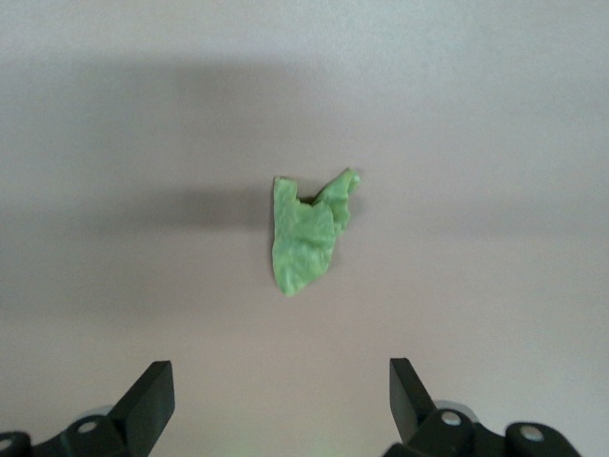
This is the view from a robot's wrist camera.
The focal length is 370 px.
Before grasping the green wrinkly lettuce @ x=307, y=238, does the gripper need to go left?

no

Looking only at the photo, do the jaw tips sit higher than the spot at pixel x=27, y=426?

yes

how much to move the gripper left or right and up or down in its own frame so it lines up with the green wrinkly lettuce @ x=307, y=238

right by 1.3 cm, then up by 3.1 cm

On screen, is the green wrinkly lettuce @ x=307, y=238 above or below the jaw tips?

above

